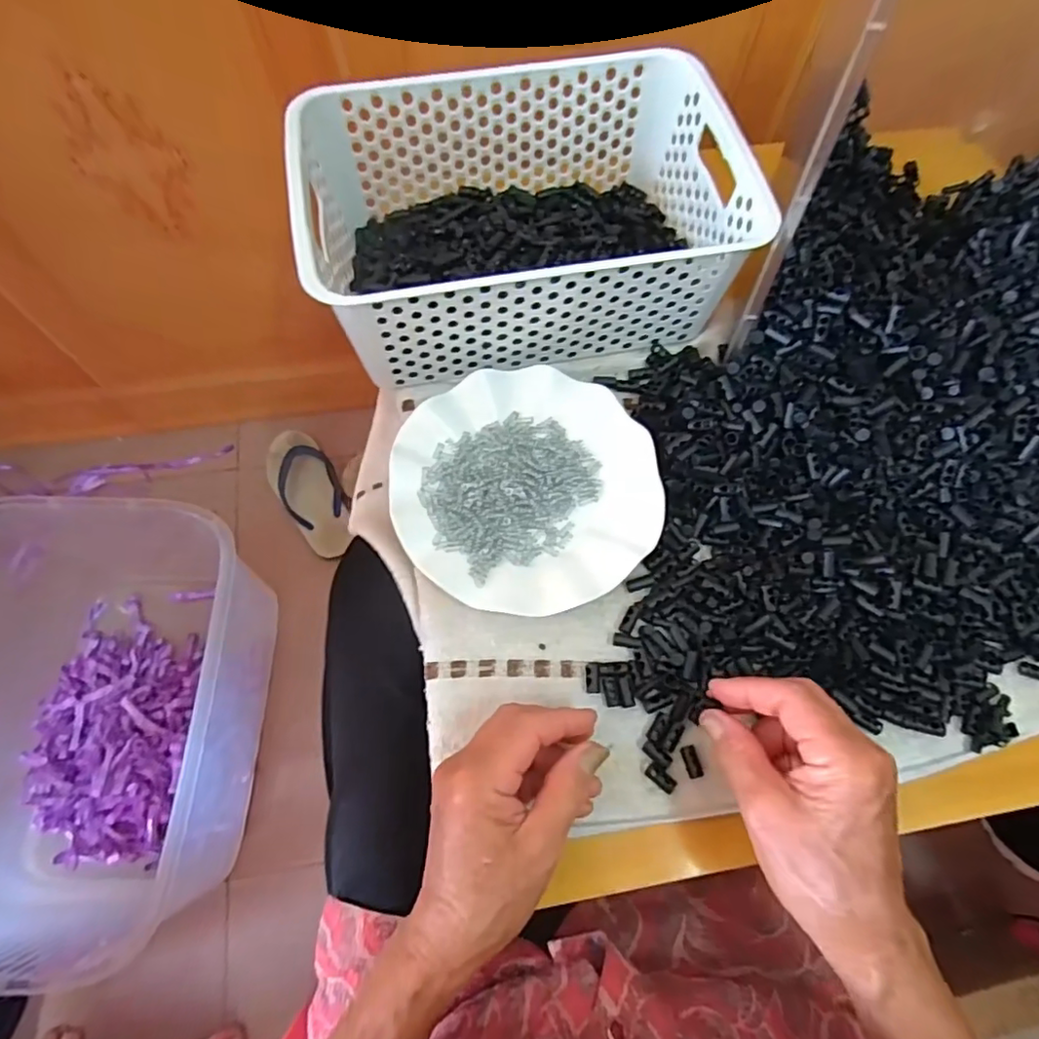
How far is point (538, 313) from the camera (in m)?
0.395
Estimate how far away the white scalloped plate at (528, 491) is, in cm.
41.9
